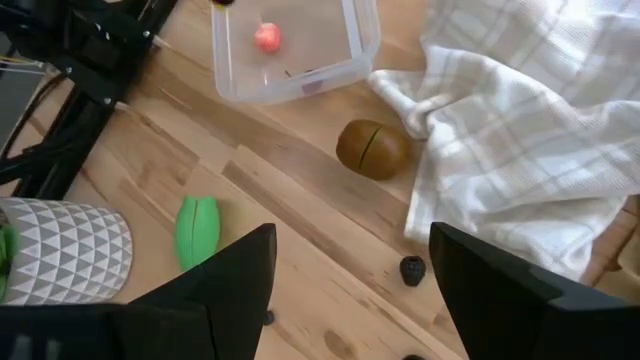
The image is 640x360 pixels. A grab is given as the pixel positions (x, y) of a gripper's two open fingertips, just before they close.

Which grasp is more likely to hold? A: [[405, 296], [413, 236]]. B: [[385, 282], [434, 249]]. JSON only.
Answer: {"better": "B", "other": "blocked"}

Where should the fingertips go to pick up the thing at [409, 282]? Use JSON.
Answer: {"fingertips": [[390, 271], [438, 270]]}

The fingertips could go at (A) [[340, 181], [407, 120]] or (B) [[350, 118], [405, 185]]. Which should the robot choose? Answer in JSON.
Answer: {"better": "B", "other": "blocked"}

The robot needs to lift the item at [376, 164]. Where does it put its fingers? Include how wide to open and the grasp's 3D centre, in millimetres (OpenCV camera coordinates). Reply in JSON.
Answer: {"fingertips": [[362, 188], [388, 119]], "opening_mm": 73, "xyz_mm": [48, -25, 316]}

